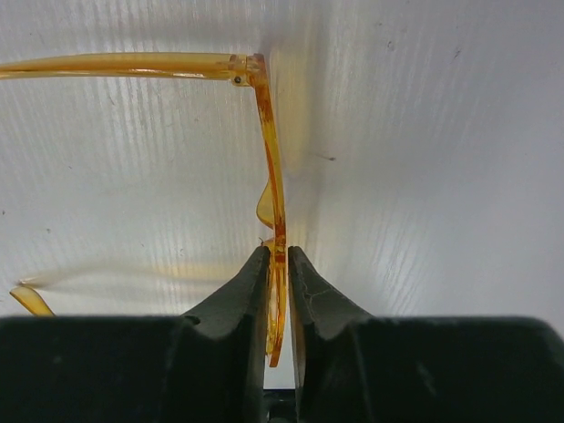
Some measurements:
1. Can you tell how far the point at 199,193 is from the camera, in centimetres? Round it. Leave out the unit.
17
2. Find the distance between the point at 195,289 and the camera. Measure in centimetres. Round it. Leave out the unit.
21
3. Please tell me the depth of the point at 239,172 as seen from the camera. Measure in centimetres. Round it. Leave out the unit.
16
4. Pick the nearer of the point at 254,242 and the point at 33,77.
point at 33,77
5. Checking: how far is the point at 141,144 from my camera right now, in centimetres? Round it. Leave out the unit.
15
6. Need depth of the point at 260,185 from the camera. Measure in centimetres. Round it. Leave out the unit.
17
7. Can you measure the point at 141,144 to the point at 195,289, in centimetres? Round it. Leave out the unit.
9
